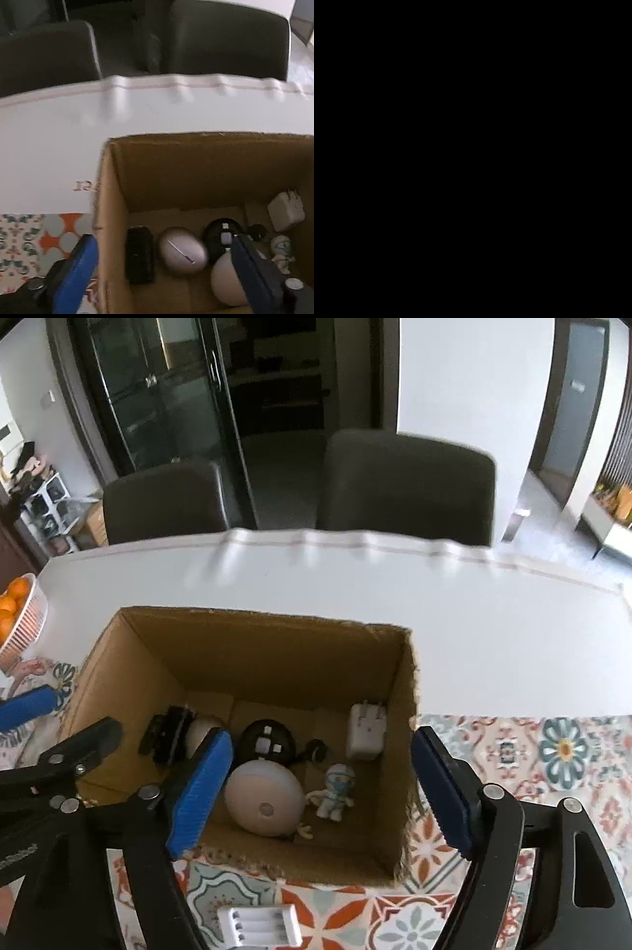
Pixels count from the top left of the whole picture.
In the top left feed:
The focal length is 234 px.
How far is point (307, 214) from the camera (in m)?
0.25
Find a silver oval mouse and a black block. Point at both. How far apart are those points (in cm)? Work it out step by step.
Silver oval mouse: pixel (181, 256), depth ≈ 24.7 cm
Black block: pixel (140, 258), depth ≈ 25.1 cm
Gap in the image plane ≈ 4.5 cm
Depth gap = 25.1 - 24.7 = 0.4 cm
Total distance = √(gap in the image plane² + depth gap²) = √(4.5² + 0.4²) = 4.5 cm
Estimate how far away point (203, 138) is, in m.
0.19
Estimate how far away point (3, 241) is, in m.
0.28
